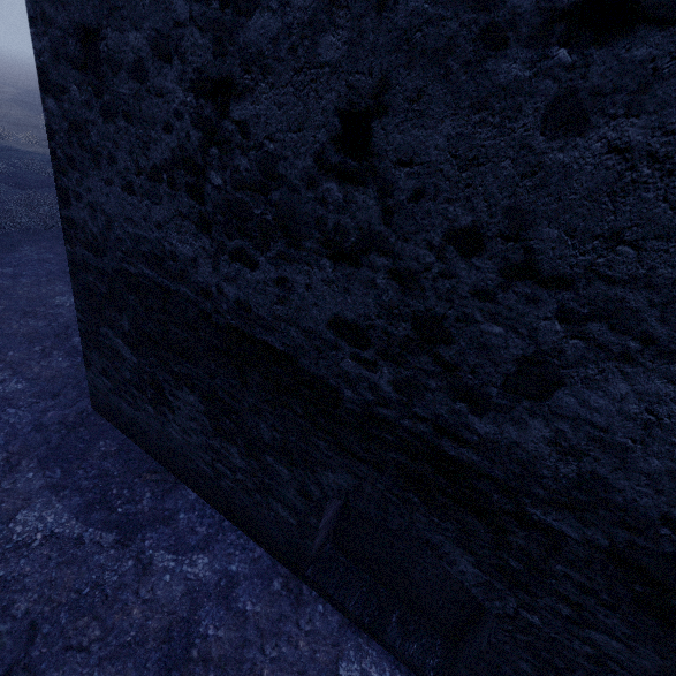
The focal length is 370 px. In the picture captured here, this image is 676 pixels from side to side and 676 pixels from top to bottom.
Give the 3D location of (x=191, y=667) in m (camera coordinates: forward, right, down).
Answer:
(2.88, -1.15, 2.60)

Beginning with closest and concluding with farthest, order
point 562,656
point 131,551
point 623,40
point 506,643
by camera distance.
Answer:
1. point 623,40
2. point 562,656
3. point 506,643
4. point 131,551

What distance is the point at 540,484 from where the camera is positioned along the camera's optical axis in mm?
1909

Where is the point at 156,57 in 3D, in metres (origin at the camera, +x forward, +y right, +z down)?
(2.31, -1.13, -1.74)

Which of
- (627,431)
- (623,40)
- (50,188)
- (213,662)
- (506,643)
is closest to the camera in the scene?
(623,40)

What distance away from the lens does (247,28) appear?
1908mm

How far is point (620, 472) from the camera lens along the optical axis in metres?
1.68

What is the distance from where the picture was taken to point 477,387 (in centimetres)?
190

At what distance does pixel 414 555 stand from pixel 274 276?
264 cm

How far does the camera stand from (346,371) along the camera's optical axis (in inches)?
91.7

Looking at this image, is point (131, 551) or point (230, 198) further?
point (131, 551)

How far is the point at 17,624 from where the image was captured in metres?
2.88

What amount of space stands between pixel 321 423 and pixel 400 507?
2.56ft

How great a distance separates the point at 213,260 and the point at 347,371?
1.24m

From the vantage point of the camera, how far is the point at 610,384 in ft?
5.17

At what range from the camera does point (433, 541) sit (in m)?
2.46

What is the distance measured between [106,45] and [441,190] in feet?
8.43

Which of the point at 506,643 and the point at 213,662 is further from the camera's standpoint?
the point at 213,662

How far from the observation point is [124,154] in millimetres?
2786

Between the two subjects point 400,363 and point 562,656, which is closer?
point 400,363

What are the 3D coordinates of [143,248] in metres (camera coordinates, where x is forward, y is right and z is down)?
(3.04, -1.60, -0.74)

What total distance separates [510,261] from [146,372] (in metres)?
3.48

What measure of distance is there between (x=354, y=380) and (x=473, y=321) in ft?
2.78
